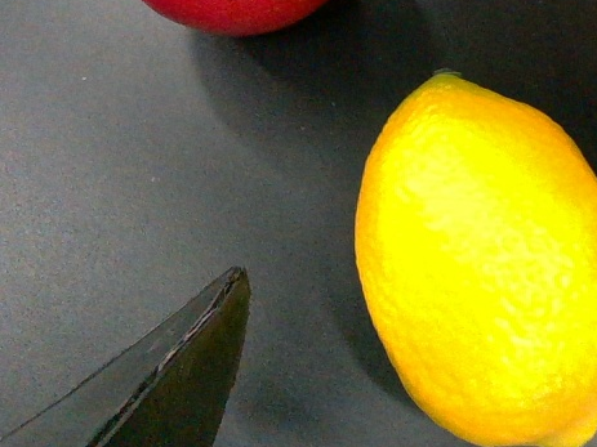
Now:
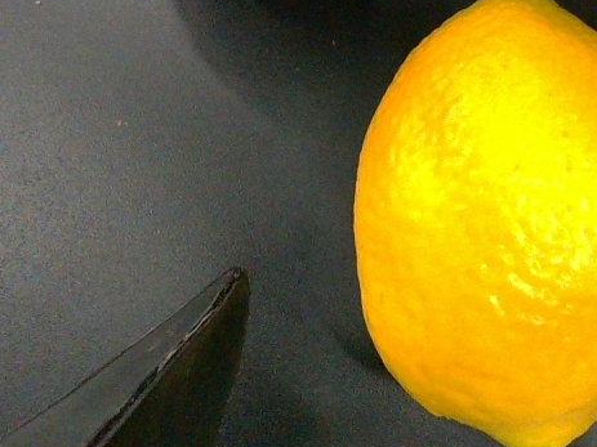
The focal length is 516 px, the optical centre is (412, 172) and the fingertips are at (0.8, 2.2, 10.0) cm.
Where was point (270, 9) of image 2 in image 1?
[278, 76]
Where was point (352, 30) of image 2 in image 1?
[349, 92]
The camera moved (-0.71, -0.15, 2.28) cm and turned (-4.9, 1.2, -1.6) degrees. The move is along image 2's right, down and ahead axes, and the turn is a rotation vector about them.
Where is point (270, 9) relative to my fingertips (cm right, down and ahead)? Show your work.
Same point in image 1: (278, 76)
Lens distortion: small
Without the rotation = (278, 76) rotated by (4.9, -1.2, 1.6) degrees = (267, 25)
Shift in y = 25 - 9 = 16 px
Pixels from centre = 25 - 172 = -147 px
Depth = (focal length · move down - pixels from centre · move ahead) / shift = (516 · (-0.15) - (-147) · 2.28) / 16 = (-77.4 - (-335.16)) / 16 = 257.76 / 16 = 16.1 cm
Right of the camera = (x - centre x) · depth / focal length = (270 - 412) · 16.1 / 516 = -4.4 cm
Down from the camera = (y - centre y) · depth / focal length = (9 - 172) · 16.1 / 516 = -5.1 cm
Offset = (right, down, depth) - fingertips = (-4.4, -5.1, 16.1) - (0.8, 2.2, 10.0) = (-5.2, -7.3, 6.1) cm
Between the fingers? no
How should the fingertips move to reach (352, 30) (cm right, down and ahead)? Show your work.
Same point in image 1: (349, 92)
Lens distortion: small
Without the rotation = (349, 92) rotated by (4.9, -1.2, 1.6) degrees = (340, 44)
Shift in y = 44 - 30 = 14 px
Pixels from centre = 44 - 172 = -128 px
Depth = (focal length · move down - pixels from centre · move ahead) / shift = (516 · (-0.15) - (-128) · 2.28) / 14 = (-77.4 - (-291.84)) / 14 = 214.44 / 14 = 15.3 cm
Right of the camera = (x - centre x) · depth / focal length = (352 - 412) · 15.3 / 516 = -1.8 cm
Down from the camera = (y - centre y) · depth / focal length = (30 - 172) · 15.3 / 516 = -4.2 cm
Offset = (right, down, depth) - fingertips = (-1.8, -4.2, 15.3) - (0.8, 2.2, 10.0) = (-2.6, -6.4, 5.3) cm
Between the fingers? no
